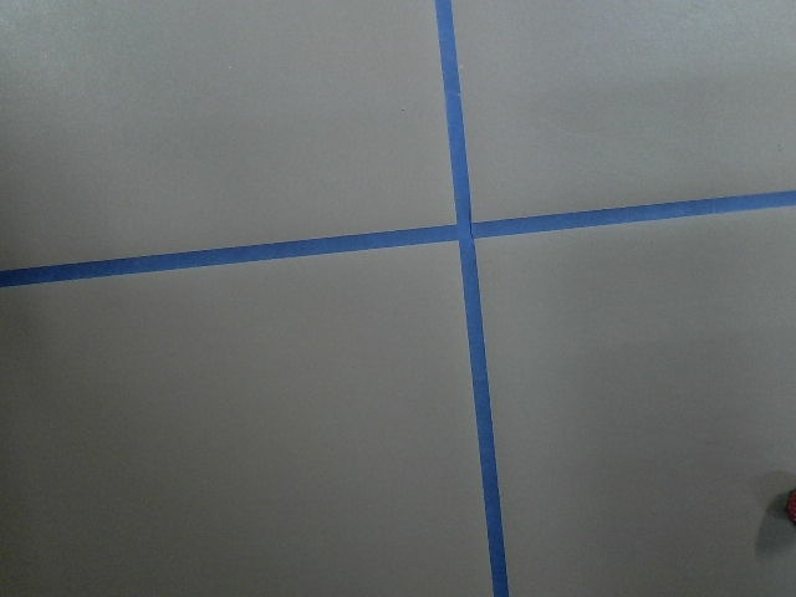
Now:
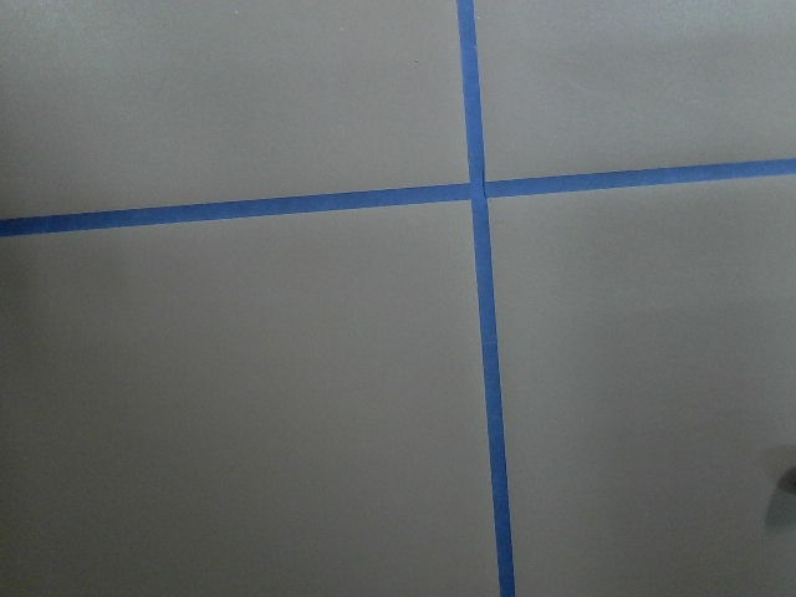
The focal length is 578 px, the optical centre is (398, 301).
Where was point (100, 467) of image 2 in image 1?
[105, 505]
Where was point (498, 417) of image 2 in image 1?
[490, 450]
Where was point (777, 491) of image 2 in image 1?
[767, 518]
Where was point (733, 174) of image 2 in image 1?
[713, 210]
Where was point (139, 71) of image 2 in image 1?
[138, 126]
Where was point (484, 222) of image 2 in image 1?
[472, 261]
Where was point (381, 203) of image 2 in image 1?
[372, 246]
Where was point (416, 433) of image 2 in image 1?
[410, 467]
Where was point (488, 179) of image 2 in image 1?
[474, 220]
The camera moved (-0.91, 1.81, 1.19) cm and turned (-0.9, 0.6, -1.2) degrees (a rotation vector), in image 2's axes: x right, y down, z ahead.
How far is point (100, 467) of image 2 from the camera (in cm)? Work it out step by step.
In image 1: (105, 505)
Lens distortion: small
With the camera's turn undone = (105, 505) rotated by (0.9, -0.6, 1.2) degrees = (95, 490)
Disparity in y = 490 − 467 = 23 px
Pixels from centre = 490 − 301 = 189 px
Depth = (focal length × move down − pixels from centre × move ahead) / disparity = (578 × 1.81 − 189 × 1.19) / 23 = (1046.18 − 224.91) / 23 = 821.27 / 23 = 35.7 cm
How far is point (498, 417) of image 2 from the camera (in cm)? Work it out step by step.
In image 1: (490, 450)
Lens distortion: small
With the camera's turn undone = (490, 450) rotated by (0.9, -0.6, 1.2) degrees = (480, 442)
Disparity in y = 442 − 417 = 25 px
Pixels from centre = 442 − 301 = 141 px
Depth = (focal length × move down − pixels from centre × move ahead) / disparity = (578 × 1.81 − 141 × 1.19) / 25 = (1046.18 − 167.79) / 25 = 878.39 / 25 = 35.1 cm
